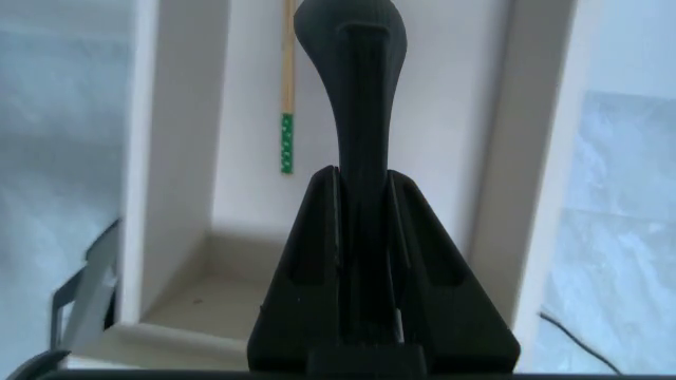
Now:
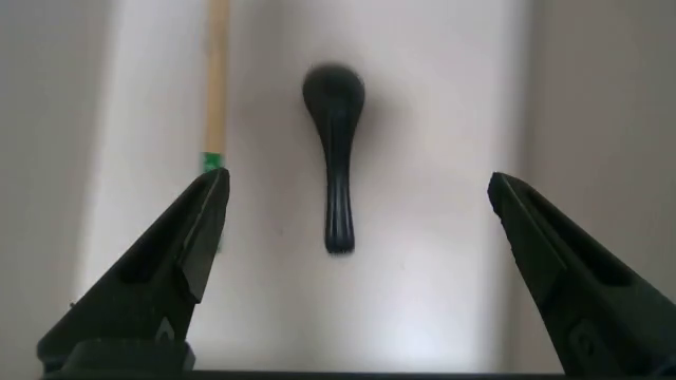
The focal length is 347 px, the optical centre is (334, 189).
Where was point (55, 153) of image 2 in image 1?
[204, 115]
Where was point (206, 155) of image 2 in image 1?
[283, 115]
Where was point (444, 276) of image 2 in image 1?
[433, 194]
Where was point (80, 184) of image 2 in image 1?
[214, 132]
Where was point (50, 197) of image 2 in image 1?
[202, 140]
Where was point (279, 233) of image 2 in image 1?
[328, 164]
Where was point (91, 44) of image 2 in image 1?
[216, 48]
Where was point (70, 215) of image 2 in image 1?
[210, 151]
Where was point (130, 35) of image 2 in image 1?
[236, 38]
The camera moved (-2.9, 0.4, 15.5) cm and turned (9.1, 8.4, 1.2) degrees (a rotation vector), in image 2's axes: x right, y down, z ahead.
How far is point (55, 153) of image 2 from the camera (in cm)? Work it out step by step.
In image 1: (204, 115)
Lens distortion: small
With the camera's turn undone = (204, 115) rotated by (-9.1, -8.4, -1.2) degrees = (145, 172)
Disparity in x = 145 - 55 = 90 px
Pixels from centre = 145 - 334 = -189 px
Depth = (focal length * move right - pixels from centre * move ahead) / disparity = (347 * (-2.9) - (-189) * 15.5) / 90 = (-1006.3 - (-2929.5)) / 90 = 1923.2 / 90 = 21.4 cm
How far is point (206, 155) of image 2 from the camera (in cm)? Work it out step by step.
In image 1: (283, 115)
Lens distortion: small
With the camera's turn undone = (283, 115) rotated by (-9.1, -8.4, -1.2) degrees = (230, 171)
Disparity in x = 230 - 206 = 24 px
Pixels from centre = 230 - 334 = -104 px
Depth = (focal length * move right - pixels from centre * move ahead) / disparity = (347 * (-2.9) - (-104) * 15.5) / 24 = (-1006.3 - (-1612)) / 24 = 605.7 / 24 = 25.2 cm
